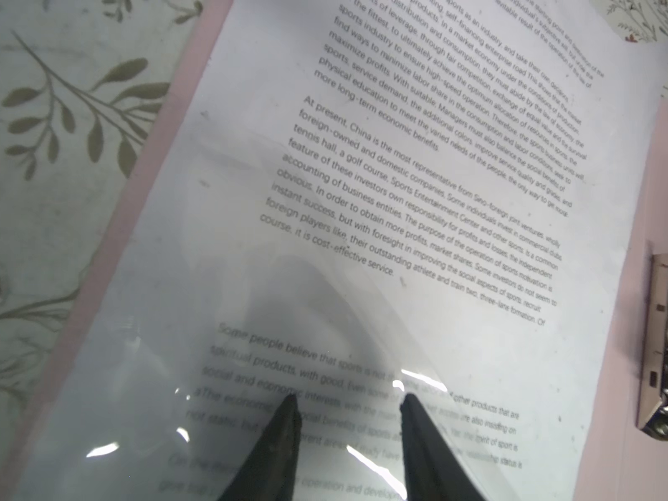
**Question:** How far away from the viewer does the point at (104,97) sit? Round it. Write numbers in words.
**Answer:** Nine centimetres

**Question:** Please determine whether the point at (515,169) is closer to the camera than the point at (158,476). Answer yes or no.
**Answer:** No

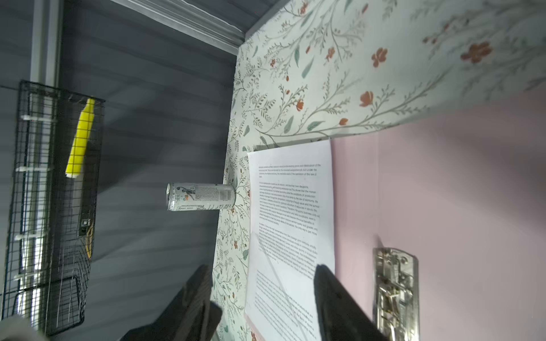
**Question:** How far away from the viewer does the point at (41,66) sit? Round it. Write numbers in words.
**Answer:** Thirty-five centimetres

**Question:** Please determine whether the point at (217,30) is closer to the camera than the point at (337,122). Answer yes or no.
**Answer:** No

